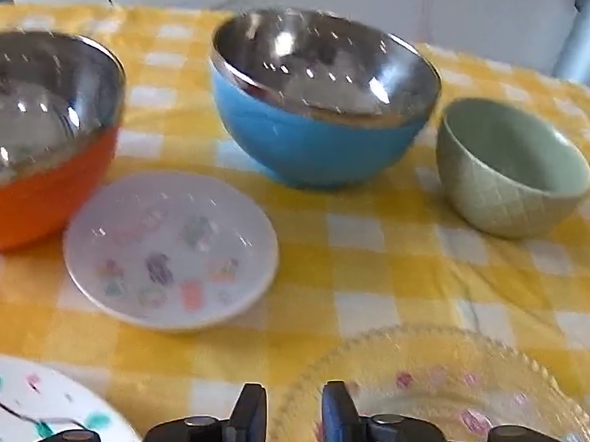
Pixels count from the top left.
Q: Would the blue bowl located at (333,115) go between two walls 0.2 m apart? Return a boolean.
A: true
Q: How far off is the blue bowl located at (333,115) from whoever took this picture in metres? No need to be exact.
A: 0.25 m
